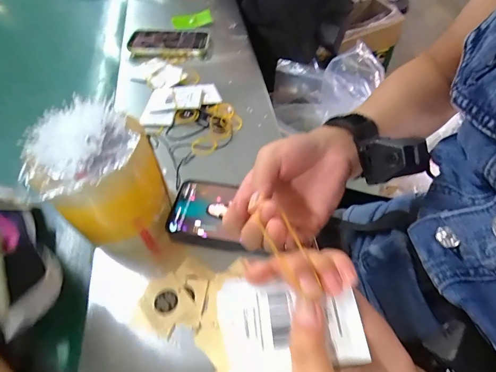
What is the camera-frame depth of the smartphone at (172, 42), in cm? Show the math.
Opposite edges: (127, 43), (208, 41)
Real size across the line of sight: about 15.3 cm
Size in the image = sqrt((208 - 127)^2 + (43 - 41)^2) = 81 px
Focal length: about 320 px
Depth = focal length * real size / size in the image = 320 * 15.3 / 81 = 60.4 cm
